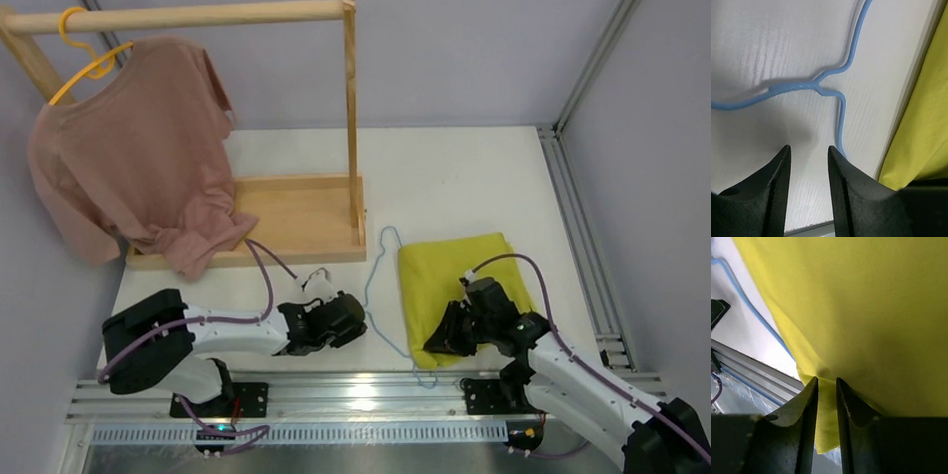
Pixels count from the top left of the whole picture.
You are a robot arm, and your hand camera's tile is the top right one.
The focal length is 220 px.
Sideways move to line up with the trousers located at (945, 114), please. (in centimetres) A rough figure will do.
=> Right by 12 centimetres.
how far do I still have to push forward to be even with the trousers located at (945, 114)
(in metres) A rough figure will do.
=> 0.05 metres.
